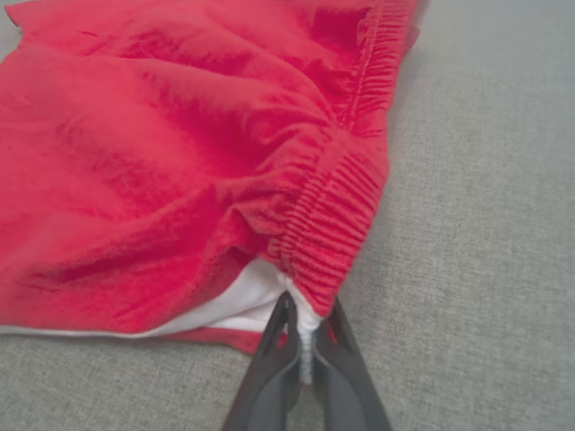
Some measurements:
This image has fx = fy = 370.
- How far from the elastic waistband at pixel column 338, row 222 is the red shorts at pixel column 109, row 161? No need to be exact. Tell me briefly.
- ~10cm
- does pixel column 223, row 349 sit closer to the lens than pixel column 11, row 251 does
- Yes
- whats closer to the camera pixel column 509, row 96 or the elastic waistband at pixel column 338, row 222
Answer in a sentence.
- Pretty sure it's the elastic waistband at pixel column 338, row 222.
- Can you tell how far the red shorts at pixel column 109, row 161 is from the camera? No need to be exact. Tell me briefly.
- Around 15cm.
